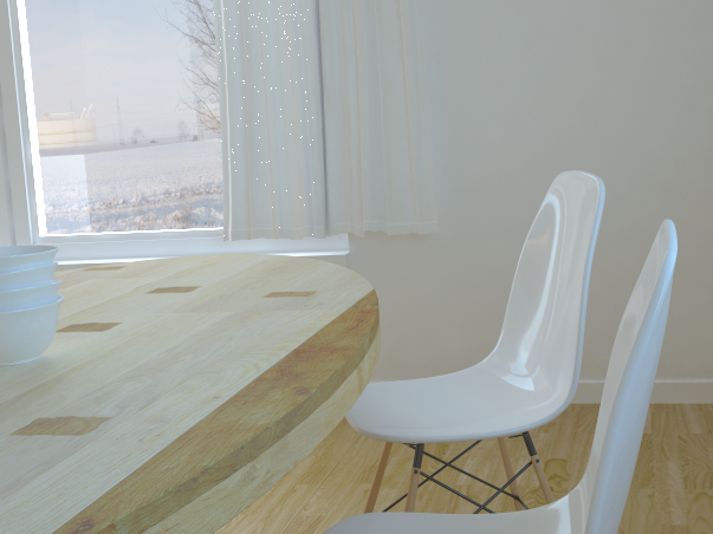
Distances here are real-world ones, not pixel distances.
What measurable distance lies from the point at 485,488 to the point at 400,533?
1.46 meters

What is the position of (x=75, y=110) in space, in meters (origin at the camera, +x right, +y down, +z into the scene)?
(-1.07, -0.60, 3.99)

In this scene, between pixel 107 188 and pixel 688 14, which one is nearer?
pixel 688 14

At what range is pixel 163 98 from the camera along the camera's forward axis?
153 inches

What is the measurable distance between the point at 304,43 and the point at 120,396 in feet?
7.89

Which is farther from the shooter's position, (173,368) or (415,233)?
(415,233)

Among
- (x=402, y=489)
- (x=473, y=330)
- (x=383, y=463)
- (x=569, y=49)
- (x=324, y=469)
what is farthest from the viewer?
(x=473, y=330)

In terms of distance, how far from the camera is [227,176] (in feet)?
12.2

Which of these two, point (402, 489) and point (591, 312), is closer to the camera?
point (402, 489)

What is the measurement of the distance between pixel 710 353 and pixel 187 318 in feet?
7.32

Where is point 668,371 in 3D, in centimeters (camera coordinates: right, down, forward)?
(104, 35, 348)

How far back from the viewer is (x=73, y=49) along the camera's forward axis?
13.0 ft

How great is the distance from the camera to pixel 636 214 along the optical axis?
11.2ft

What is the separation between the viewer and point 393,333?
3.71 metres

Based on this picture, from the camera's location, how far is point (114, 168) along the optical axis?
13.1ft

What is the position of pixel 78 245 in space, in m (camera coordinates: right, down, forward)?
(-1.06, -0.09, 4.05)

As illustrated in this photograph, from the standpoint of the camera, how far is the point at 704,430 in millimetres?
3197

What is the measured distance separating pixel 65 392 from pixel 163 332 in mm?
332

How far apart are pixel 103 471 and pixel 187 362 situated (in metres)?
0.43

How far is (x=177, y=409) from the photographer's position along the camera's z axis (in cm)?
121

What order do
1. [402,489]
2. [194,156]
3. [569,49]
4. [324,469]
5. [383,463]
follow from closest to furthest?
[383,463] → [402,489] → [324,469] → [569,49] → [194,156]

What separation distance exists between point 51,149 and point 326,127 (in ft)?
3.86

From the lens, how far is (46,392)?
133 centimetres
